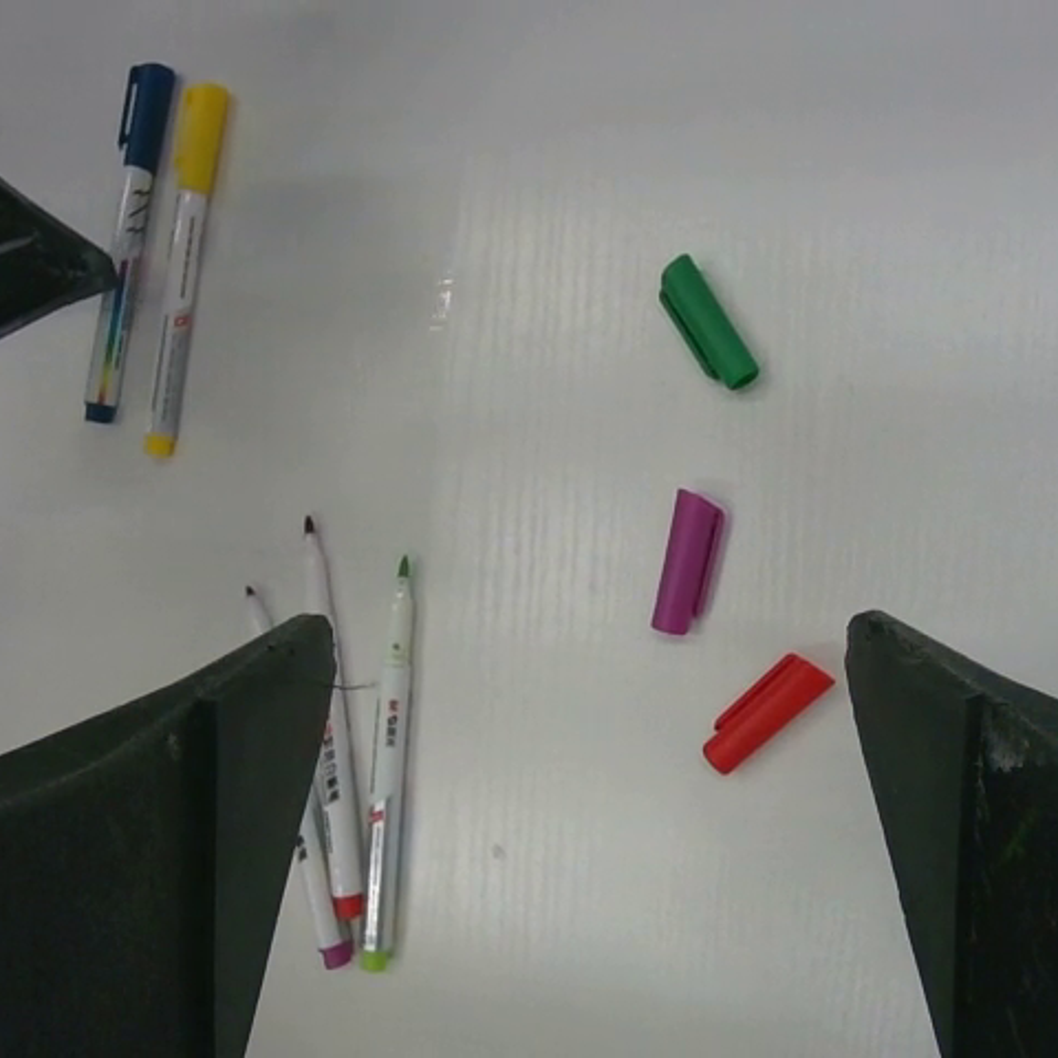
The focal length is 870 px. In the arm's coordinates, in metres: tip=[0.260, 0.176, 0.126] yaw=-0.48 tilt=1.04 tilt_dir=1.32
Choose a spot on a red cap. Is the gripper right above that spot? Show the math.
Red cap: pixel (792, 684)
Where the gripper would land: (728, 631)
Error right in the image ≈ 0.019 m
Error up in the image ≈ -0.015 m
Image right, in the arm's axes = (cos(yaw), sin(yaw)) = (cos(-0.48), sin(-0.48)) = (0.887, -0.462)
Image up, in the arm's axes = (-sin(yaw), cos(yaw)) = (0.462, 0.887)
Move = error right * image right + error up * image up = 0.019 * (0.887, -0.462) + (-0.015) * (0.462, 0.887) = (0.010, -0.022) m
New position = tip + move = (0.260, 0.176) + (0.010, -0.022) = (0.270, 0.154) m
Length of the move = sqrt(0.010^2 + (-0.022)^2) = 0.024 m
Lined up (within 0.02 m)? 0.024 >= 0.02, so no
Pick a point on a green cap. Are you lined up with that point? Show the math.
Green cap: pixel (684, 292)
Where the gripper would land: (728, 631)
Error right in the image ≈ -0.008 m
Error up in the image ≈ 0.097 m
Image right, in the arm's axes = (cos(yaw), sin(yaw)) = (cos(-0.48), sin(-0.48)) = (0.887, -0.462)
Image up, in the arm's axes = (-sin(yaw), cos(yaw)) = (0.462, 0.887)
Move = error right * image right + error up * image up = -0.008 * (0.887, -0.462) + 0.097 * (0.462, 0.887) = (0.038, 0.090) m
New position = tip + move = (0.260, 0.176) + (0.038, 0.090) = (0.298, 0.266) m
Length of the move = sqrt(0.038^2 + 0.090^2) = 0.098 m
Lined up (within 0.02 m)? 0.098 >= 0.02, so no
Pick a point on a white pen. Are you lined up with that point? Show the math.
White pen: pixel (395, 682)
Where the gripper would land: (728, 631)
Error right in the image ≈ -0.108 m
Error up in the image ≈ -0.017 m
Image right, in the arm's axes = (cos(yaw), sin(yaw)) = (cos(-0.48), sin(-0.48)) = (0.887, -0.462)
Image up, in the arm's axes = (-sin(yaw), cos(yaw)) = (0.462, 0.887)
Move = error right * image right + error up * image up = -0.108 * (0.887, -0.462) + (-0.017) * (0.462, 0.887) = (-0.104, 0.035) m
New position = tip + move = (0.260, 0.176) + (-0.104, 0.035) = (0.156, 0.211) m
Length of the move = sqrt((-0.104)^2 + 0.035^2) = 0.110 m
Lined up (within 0.02 m)? 0.110 >= 0.02, so no
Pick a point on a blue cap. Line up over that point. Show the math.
Blue cap: pixel (150, 82)
Where the gripper would land: (728, 631)
Error right in the image ≈ -0.214 m
Error up in the image ≈ 0.210 m
Image right, in the arm's axes = (cos(yaw), sin(yaw)) = (cos(-0.48), sin(-0.48)) = (0.887, -0.462)
Image up, in the arm's axes = (-sin(yaw), cos(yaw)) = (0.462, 0.887)
Move = error right * image right + error up * image up = -0.214 * (0.887, -0.462) + 0.210 * (0.462, 0.887) = (-0.093, 0.285) m
New position = tip + move = (0.260, 0.176) + (-0.093, 0.285) = (0.167, 0.461) m
Length of the move = sqrt((-0.093)^2 + 0.285^2) = 0.300 m
Lined up already (within 0.02 m)? 0.300 >= 0.02, so no
